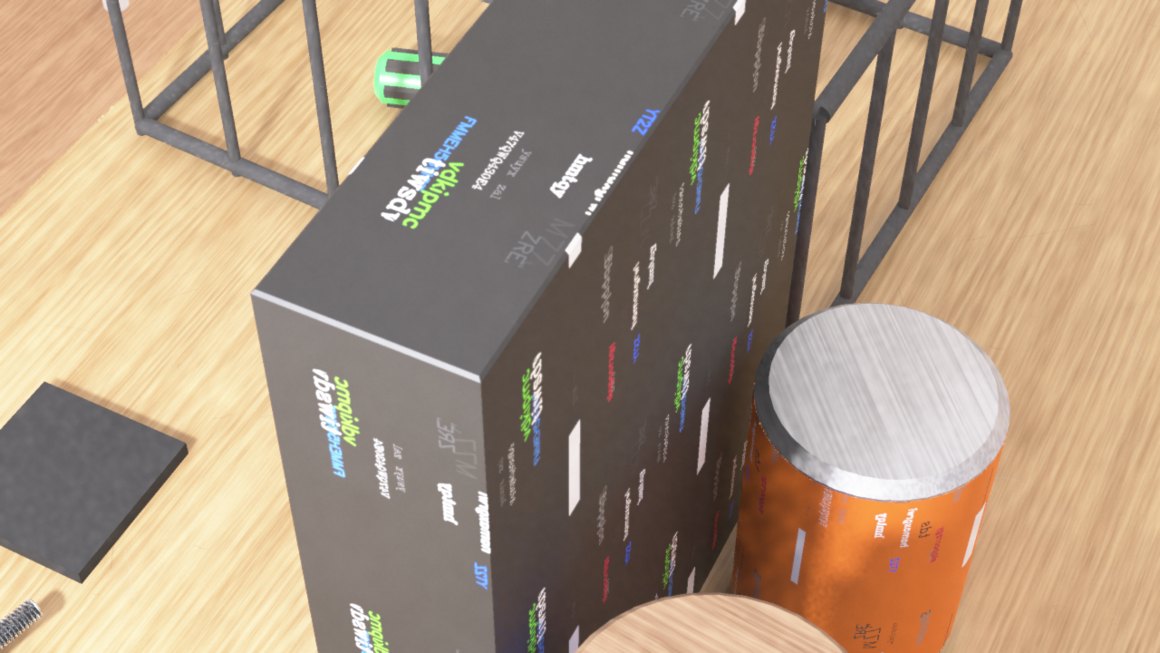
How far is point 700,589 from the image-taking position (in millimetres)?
624

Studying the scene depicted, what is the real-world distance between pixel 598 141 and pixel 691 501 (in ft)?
0.633

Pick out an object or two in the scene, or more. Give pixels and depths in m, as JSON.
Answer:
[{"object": "tile", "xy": [76, 479], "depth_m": 0.648}]

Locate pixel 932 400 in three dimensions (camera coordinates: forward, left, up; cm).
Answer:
(53.9, -10.1, -2.1)

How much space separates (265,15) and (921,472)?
0.414 metres

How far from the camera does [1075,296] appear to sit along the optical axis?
715mm

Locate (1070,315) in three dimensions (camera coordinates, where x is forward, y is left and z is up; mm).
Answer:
(709, -185, 4)

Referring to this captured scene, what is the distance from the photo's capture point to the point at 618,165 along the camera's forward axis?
0.393m

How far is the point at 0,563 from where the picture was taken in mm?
632

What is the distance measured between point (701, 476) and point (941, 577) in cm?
7.7

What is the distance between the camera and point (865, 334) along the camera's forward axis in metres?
0.555

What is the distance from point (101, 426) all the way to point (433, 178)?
314 millimetres

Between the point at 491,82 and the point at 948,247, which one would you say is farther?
the point at 948,247

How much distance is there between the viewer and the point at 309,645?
611 millimetres

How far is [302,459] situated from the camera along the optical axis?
405mm

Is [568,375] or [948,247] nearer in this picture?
[568,375]

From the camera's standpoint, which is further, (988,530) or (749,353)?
(988,530)

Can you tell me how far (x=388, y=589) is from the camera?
42.9cm
